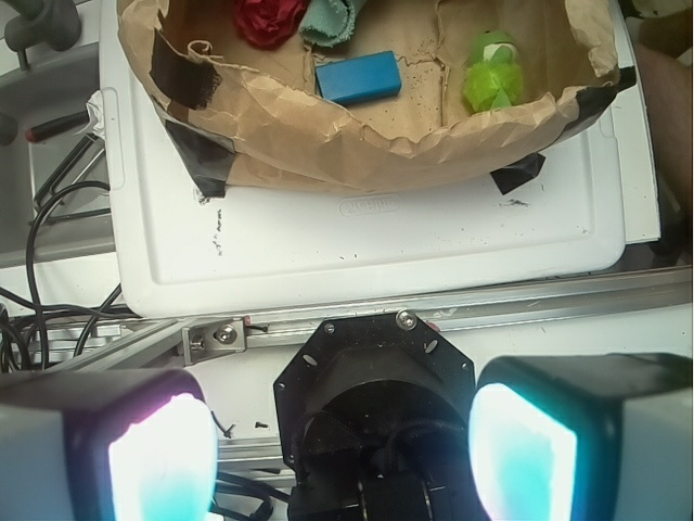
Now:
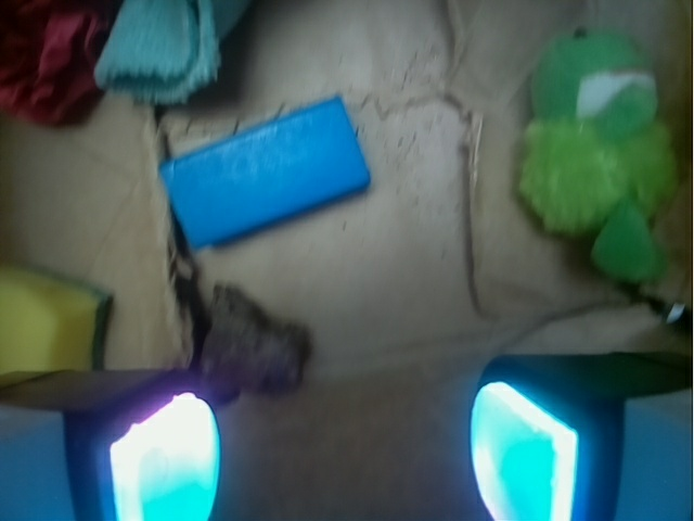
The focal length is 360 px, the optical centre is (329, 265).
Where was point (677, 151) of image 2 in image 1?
[534, 83]
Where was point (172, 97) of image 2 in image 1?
[326, 44]
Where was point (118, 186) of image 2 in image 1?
[287, 79]
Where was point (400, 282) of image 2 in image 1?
[410, 137]
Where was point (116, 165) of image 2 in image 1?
[288, 70]
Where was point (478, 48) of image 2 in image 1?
[450, 40]
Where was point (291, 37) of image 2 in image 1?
[371, 29]
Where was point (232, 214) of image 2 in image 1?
[343, 89]
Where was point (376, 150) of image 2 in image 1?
[403, 79]
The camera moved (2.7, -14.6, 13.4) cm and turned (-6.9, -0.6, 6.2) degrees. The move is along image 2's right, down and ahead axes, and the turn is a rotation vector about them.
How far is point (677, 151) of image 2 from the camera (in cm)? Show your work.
Same point in image 1: (534, 83)
Lens distortion: too large to triangulate
Depth by eye ~ 10.3 cm
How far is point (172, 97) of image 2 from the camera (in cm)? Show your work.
Same point in image 1: (326, 44)
Lens distortion: small
Without the rotation = (326, 44) rotated by (6.9, 0.6, -6.2) degrees = (301, -19)
Parallax in x = 301 - 172 = 129 px
Pixels from centre = 301 - 329 = -28 px
Depth = (focal length * move right - pixels from centre * move ahead) / parallax = (360 * 2.7 - (-28) * 13.4) / 129 = (972 - (-375.2)) / 129 = 1347.2 / 129 = 10.4 cm
